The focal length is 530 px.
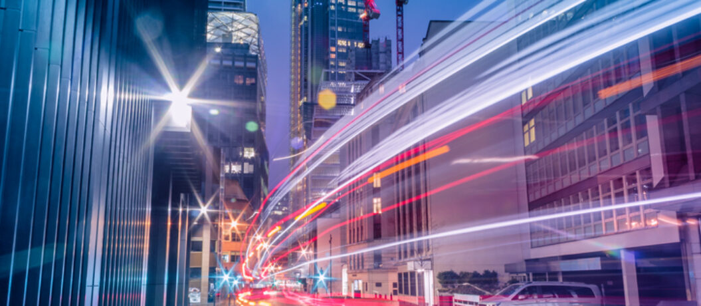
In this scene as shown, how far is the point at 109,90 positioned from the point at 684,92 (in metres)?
21.3

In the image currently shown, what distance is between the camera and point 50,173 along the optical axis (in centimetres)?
570

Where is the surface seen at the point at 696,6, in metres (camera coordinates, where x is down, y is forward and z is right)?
(-5.33, 19.39, 12.63)

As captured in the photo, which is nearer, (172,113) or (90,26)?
(90,26)

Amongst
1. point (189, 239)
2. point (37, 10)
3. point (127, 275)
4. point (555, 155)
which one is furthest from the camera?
point (555, 155)

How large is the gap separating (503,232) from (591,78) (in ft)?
49.5

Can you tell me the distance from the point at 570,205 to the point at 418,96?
22.9 metres

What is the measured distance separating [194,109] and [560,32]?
2280 centimetres

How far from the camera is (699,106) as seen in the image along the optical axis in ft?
68.6

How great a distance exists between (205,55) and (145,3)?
22.7 ft

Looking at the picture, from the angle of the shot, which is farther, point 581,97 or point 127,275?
point 581,97

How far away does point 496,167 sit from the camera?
42.0 m

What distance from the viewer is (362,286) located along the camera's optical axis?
2776 inches

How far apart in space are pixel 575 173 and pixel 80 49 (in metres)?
30.3

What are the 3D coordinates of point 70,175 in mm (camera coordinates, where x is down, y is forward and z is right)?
(270, 6246, -3295)

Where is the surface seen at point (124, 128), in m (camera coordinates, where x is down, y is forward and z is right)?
(-0.43, 9.49, -4.04)

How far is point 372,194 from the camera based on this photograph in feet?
238

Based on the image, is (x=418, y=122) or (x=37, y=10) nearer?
(x=37, y=10)

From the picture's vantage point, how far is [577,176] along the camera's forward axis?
1228 inches

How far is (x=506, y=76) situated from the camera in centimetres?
4128

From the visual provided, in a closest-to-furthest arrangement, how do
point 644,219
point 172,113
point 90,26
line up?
point 90,26 → point 172,113 → point 644,219

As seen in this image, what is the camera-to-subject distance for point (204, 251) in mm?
45812

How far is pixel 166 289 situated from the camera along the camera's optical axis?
2081cm
